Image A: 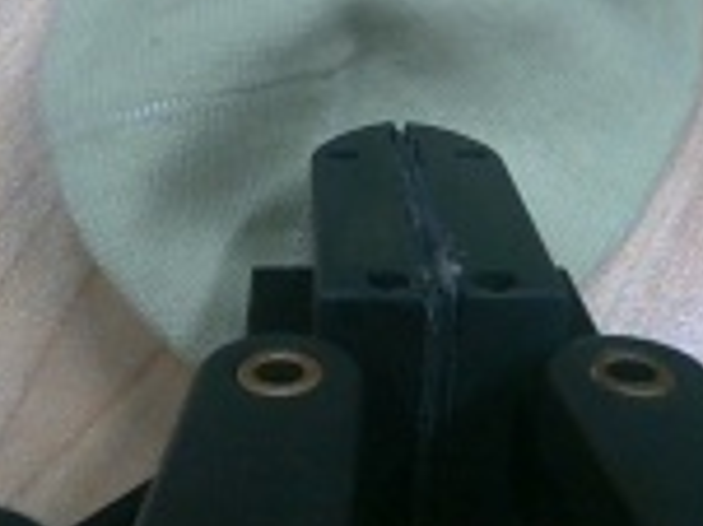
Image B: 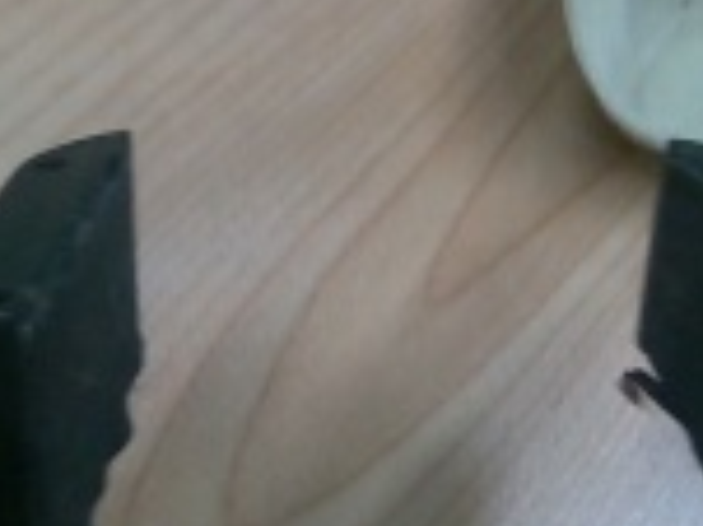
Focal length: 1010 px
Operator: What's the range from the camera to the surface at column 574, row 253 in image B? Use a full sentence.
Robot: The surface at column 574, row 253 in image B lies at roughly 0.142 m from the camera.
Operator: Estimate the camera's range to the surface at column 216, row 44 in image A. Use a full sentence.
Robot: The distance between the lens and the surface at column 216, row 44 in image A is 0.102 m.
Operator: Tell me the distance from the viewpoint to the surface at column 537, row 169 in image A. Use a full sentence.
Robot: Along the camera's viewing axis, the surface at column 537, row 169 in image A is 0.105 m out.
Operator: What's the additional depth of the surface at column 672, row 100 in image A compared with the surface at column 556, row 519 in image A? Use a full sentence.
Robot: Measured from the camera, the surface at column 672, row 100 in image A sits behind the surface at column 556, row 519 in image A by 0.046 m.
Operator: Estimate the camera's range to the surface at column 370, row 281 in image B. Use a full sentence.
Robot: The estimated depth of the surface at column 370, row 281 in image B from the camera is 0.134 m.
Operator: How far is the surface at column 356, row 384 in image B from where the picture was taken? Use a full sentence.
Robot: The camera sees the surface at column 356, row 384 in image B at a depth of 0.127 m.
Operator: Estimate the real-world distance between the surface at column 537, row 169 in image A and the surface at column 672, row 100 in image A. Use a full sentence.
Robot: The surface at column 537, row 169 in image A and the surface at column 672, row 100 in image A sit about 0.026 m from each other.
